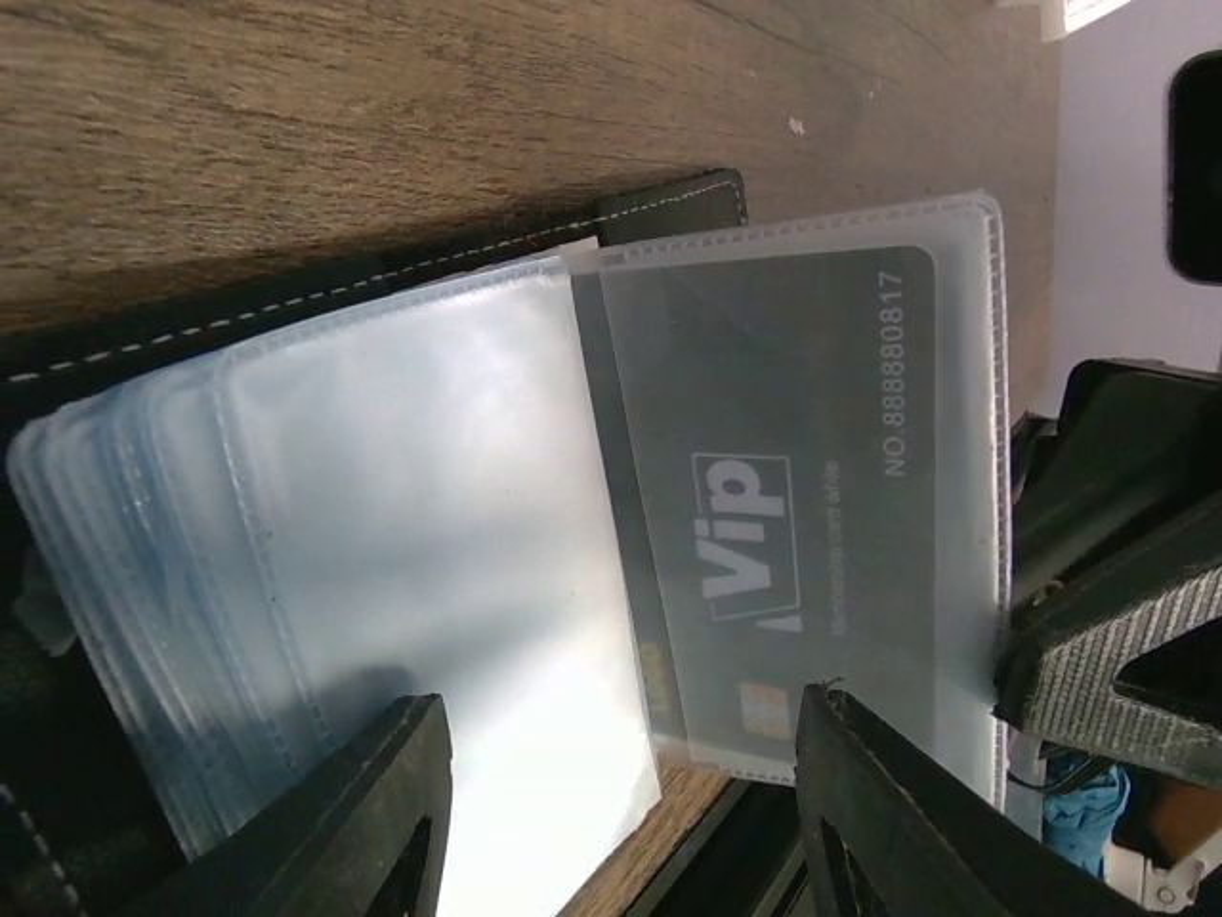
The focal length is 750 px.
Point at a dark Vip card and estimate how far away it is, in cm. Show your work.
Position in the image: (766, 428)
Edge pixels: (619, 530), (933, 503)
Size in pixels = √((933 - 619)² + (530 - 503)²) = 315 px
Real size ≈ 5.0 cm
Depth = focal length × real size / size in pixels = 750 × 5.0 / 315 = 11.9 cm
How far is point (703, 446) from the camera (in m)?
0.12
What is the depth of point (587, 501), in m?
0.12
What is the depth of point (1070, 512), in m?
0.12
